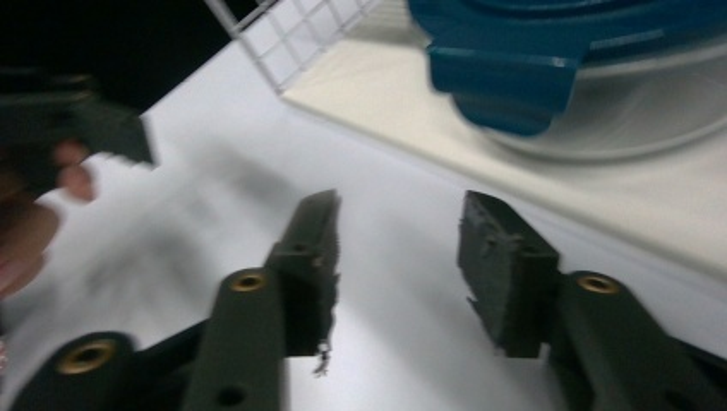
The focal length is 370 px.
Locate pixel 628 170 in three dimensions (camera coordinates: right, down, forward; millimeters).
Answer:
(105, -14, 146)

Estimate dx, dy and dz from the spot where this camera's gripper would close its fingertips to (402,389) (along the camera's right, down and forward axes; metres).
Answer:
(0.006, 0.065, 0.032)

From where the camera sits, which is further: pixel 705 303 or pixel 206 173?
pixel 206 173

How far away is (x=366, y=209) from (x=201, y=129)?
21.9 centimetres

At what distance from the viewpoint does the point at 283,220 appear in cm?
22.9

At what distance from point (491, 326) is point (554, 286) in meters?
0.017

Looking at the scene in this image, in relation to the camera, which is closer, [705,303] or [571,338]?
[571,338]

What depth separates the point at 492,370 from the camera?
13.6 cm

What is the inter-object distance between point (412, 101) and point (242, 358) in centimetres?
19.8

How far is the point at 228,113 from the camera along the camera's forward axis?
34.3 cm

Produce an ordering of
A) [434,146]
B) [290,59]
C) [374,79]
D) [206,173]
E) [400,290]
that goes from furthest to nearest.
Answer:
[290,59] > [206,173] > [374,79] > [434,146] > [400,290]

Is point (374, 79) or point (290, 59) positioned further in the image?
point (290, 59)

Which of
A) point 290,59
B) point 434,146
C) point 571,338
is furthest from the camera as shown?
point 290,59

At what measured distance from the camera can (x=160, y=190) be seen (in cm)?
30.7

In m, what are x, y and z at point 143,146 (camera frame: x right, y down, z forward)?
(-0.100, -0.027, 0.169)

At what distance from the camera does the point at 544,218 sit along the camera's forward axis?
0.529 feet

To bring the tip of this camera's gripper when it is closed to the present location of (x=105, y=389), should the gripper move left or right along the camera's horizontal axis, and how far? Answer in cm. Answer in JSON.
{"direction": "left", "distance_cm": 4.4}

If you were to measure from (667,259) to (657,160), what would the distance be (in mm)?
40

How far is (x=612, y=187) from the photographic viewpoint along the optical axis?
14.5cm

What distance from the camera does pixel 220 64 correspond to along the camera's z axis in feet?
1.394

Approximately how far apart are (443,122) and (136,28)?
508mm

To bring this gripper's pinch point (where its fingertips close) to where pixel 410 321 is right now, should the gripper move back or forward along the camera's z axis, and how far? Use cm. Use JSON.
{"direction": "forward", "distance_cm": 4.7}

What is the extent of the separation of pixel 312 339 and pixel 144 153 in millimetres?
138

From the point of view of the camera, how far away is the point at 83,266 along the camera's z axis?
0.286m

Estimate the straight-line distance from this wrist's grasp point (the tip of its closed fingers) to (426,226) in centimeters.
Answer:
7.6

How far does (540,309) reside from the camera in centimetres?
7.6

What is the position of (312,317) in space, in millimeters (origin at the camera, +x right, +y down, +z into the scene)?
(-11, 24, 79)
